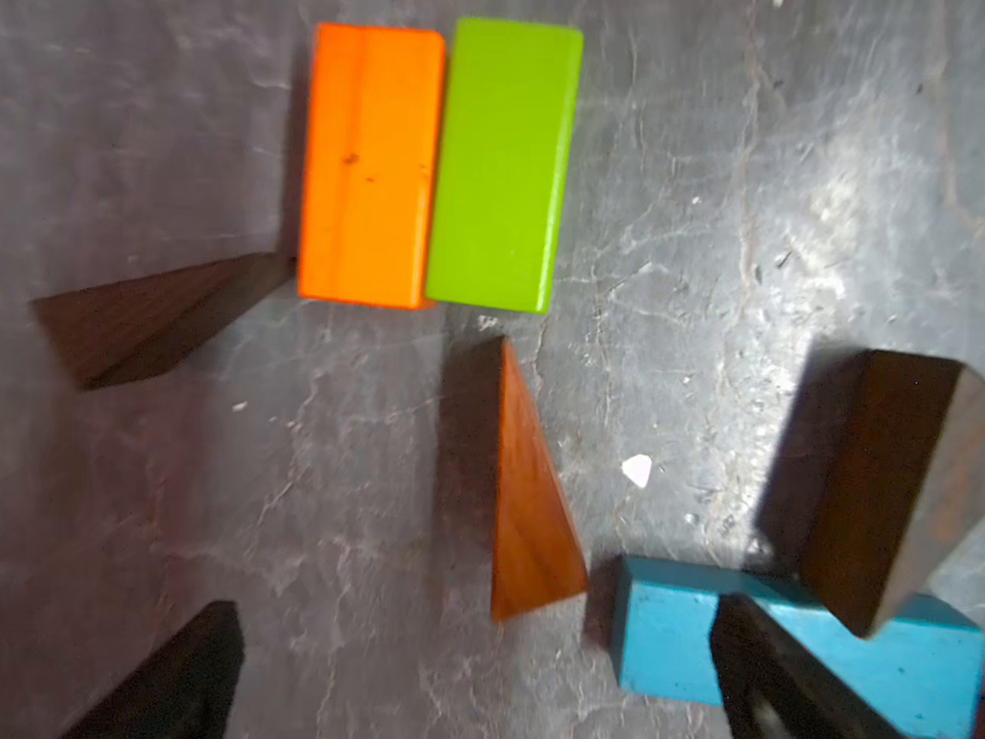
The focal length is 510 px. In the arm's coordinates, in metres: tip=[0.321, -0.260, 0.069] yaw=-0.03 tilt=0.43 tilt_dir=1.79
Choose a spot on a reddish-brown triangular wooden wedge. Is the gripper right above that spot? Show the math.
Reddish-brown triangular wooden wedge: at (529, 505)
Going straight down, the gripper lands at: (489, 555)
Gap right in the picture ≈ 0.010 m
Gap up in the picture ≈ 0.011 m
Picture right, in the arm's axes = (cos(yaw), sin(yaw)) = (cos(-0.03), sin(-0.03)) = (1.000, -0.030)
Picture up, in the arm's axes = (-sin(yaw), cos(yaw)) = (0.030, 1.000)
Move = gap right · picture right + gap up · picture up = 0.010 · (1.000, -0.030) + 0.011 · (0.030, 1.000) = (0.010, 0.011) m
New position = tip + move = (0.321, -0.260) + (0.010, 0.011) = (0.331, -0.249) m
Distance to move = √(0.010² + 0.011²) = 0.015 m
Lined up (within 0.02 m)? 0.015 < 0.02, so yes
